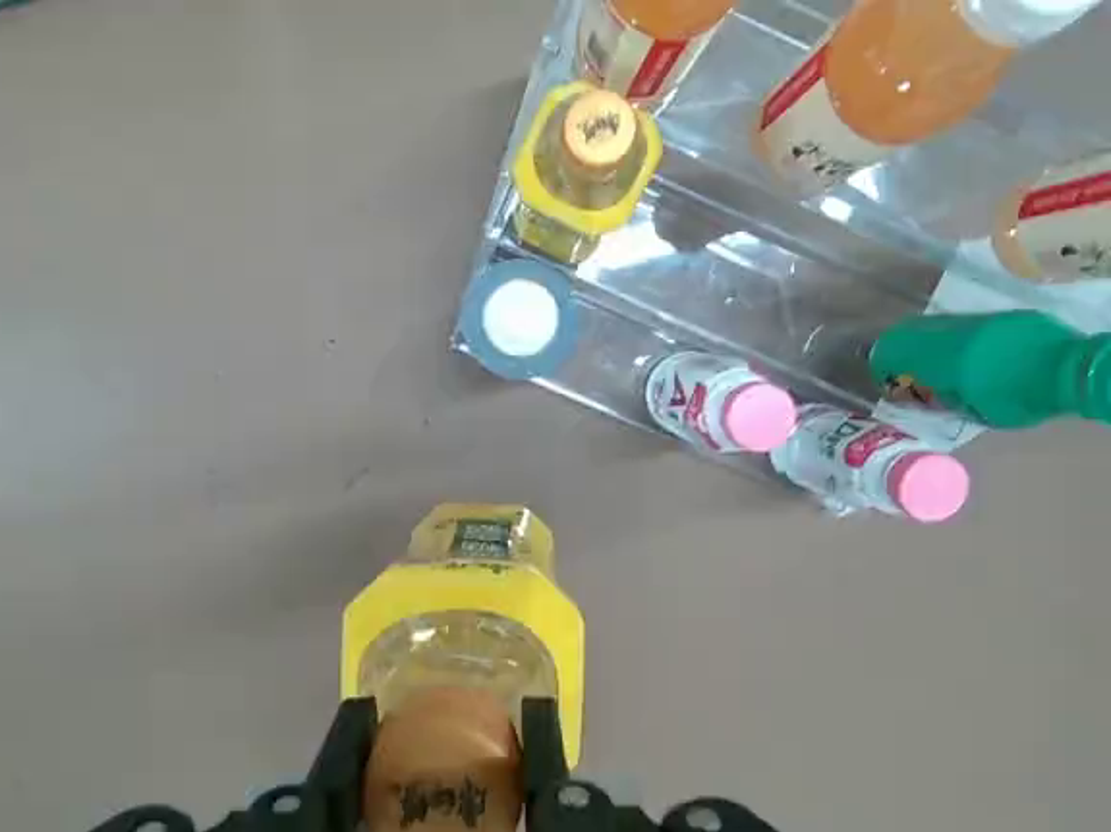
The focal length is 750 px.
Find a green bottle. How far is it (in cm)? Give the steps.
Location: (1001, 367)
Edge pixels: (990, 313), (990, 425)
Size in pixels = 425 − 313 = 112 px
Real size ≈ 6.1 cm
Distance = focal length × real size / size in pixels = 750 × 6.1 / 112 = 40.8 cm
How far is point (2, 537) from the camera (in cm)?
65.1
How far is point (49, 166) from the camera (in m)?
0.595
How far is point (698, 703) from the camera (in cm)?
66.5
